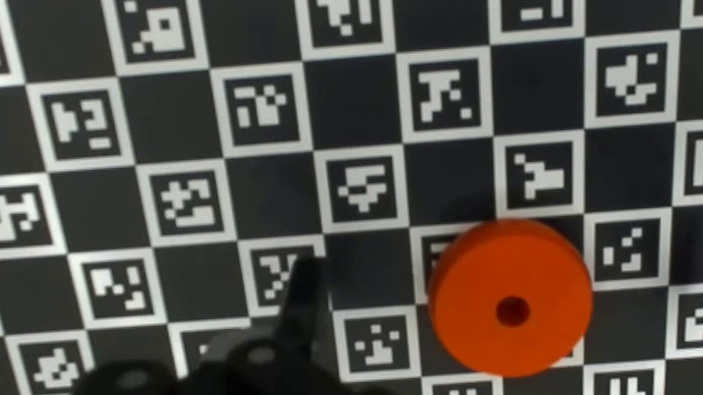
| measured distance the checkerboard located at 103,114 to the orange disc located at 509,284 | 4in |
